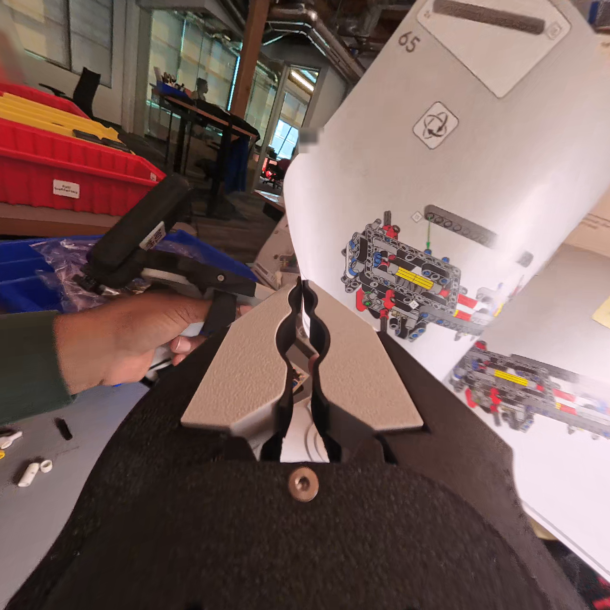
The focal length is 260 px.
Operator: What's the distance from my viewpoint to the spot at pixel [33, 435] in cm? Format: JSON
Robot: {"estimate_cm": 25.2}
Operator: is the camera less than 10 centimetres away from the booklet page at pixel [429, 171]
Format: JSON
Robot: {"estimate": false}
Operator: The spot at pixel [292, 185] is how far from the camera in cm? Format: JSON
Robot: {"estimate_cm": 16.2}
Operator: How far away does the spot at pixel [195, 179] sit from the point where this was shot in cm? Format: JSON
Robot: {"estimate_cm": 420.0}
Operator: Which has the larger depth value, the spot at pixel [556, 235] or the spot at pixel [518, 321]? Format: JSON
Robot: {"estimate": "spot at pixel [518, 321]"}
